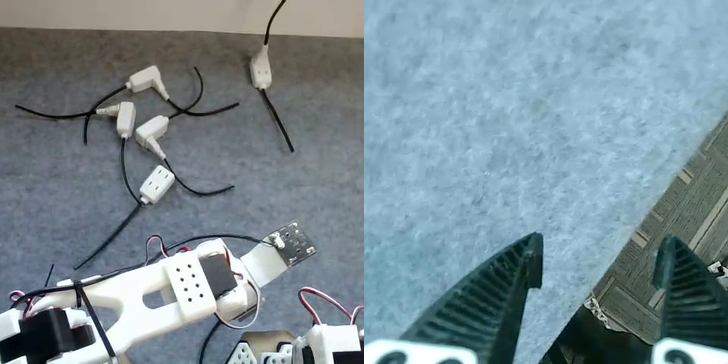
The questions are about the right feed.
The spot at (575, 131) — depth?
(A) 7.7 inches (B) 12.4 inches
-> A
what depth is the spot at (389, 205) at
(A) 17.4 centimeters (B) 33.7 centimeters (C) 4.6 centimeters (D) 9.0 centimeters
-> A
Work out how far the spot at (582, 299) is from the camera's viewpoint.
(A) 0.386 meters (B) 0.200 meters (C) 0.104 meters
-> B
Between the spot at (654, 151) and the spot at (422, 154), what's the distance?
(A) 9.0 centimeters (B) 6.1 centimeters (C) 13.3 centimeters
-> C
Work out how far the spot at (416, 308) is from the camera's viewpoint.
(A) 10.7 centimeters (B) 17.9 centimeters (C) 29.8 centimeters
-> B
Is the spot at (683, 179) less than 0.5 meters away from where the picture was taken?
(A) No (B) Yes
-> A
